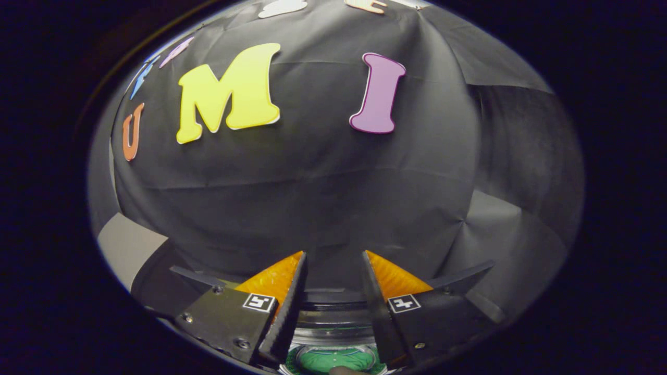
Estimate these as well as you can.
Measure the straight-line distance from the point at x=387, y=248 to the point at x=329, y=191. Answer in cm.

~34.4 centimeters.

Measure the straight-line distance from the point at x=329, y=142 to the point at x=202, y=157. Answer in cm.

~34.9 centimeters.

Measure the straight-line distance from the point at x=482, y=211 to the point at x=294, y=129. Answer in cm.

~61.0 centimeters.

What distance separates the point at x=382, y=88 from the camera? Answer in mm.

~350 millimeters.

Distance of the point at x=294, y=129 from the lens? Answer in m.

~0.369 meters.

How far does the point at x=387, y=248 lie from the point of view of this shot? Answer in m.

~0.596 meters.

